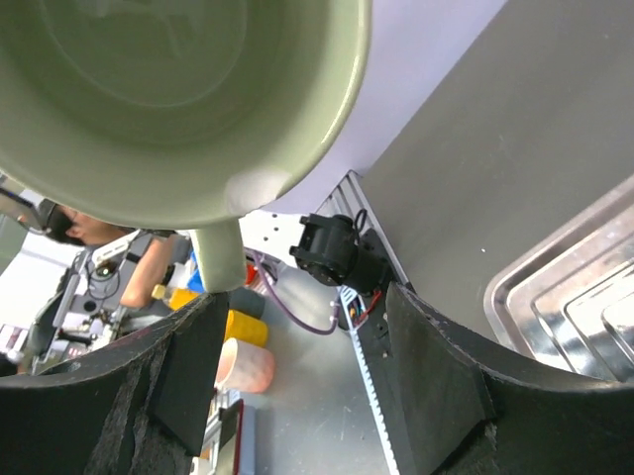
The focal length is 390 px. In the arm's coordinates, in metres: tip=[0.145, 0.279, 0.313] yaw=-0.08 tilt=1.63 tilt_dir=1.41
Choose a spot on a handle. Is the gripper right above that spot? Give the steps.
Handle: at (220, 252)
Where the gripper would land: (632, 452)
Offset right in the picture ≈ 0.011 m (as if seen from straight overhead; perspective puts the point's pixel left of the landing spot)
Offset up in the picture ≈ -0.012 m (as if seen from straight overhead; perspective puts the point's pixel above the landing spot)
Picture right, in the arm's axes = (cos(yaw), sin(yaw)) = (cos(-0.08), sin(-0.08)) = (0.997, -0.080)
Picture up, in the arm's axes = (-sin(yaw), cos(yaw)) = (0.080, 0.997)
Move = offset right × picture right + offset up × picture up = 0.011 × (0.997, -0.080) + (-0.012) × (0.080, 0.997) = (0.010, -0.013) m
New position = tip + move = (0.145, 0.279) + (0.010, -0.013) = (0.155, 0.266) m
Length of the move = √(0.010² + (-0.013)²) = 0.016 m
Lined up (within 0.02 m)? 0.016 < 0.02, so yes
